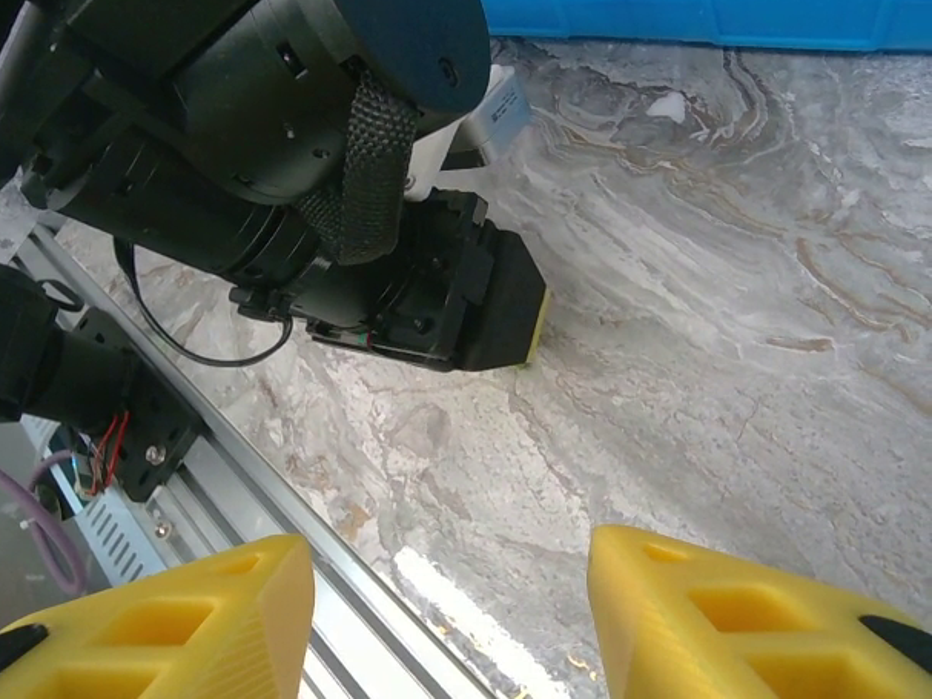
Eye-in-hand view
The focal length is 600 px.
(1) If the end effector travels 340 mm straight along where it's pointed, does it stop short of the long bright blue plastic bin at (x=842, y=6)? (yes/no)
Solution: no
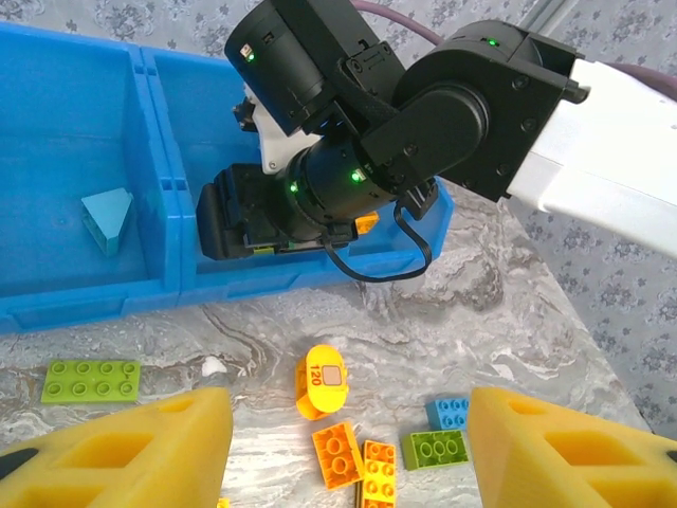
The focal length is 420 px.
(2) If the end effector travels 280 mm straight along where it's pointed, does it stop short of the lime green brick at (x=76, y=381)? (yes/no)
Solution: no
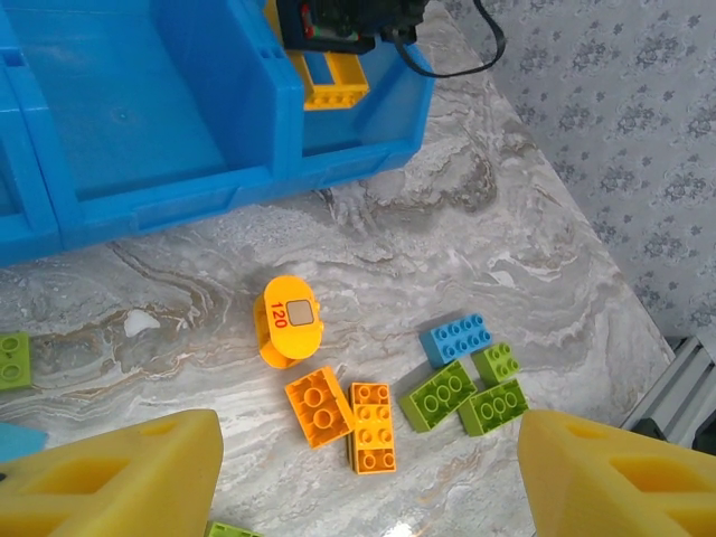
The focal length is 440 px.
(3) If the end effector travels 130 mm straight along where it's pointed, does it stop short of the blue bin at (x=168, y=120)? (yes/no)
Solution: yes
